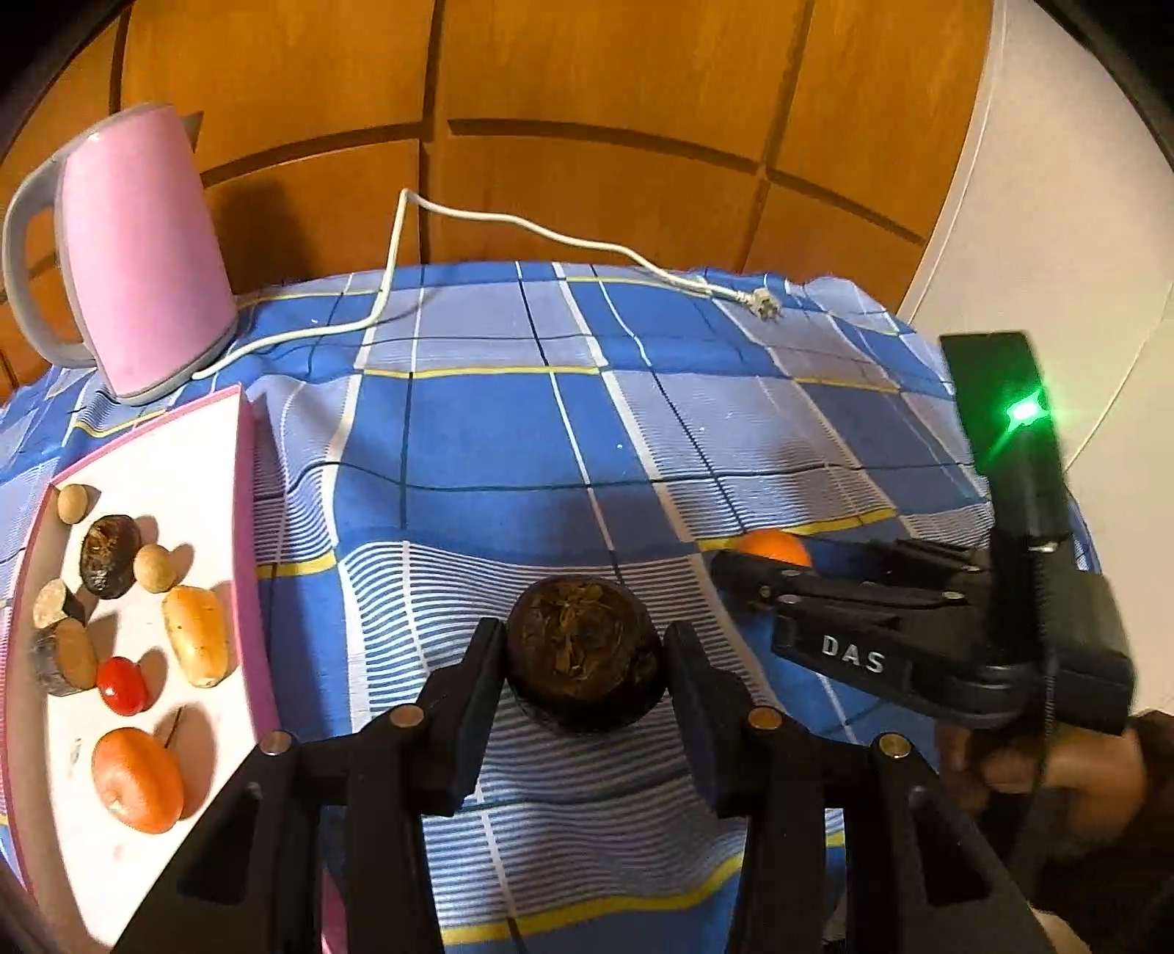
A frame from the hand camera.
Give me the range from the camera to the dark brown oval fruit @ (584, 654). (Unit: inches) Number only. 4.2
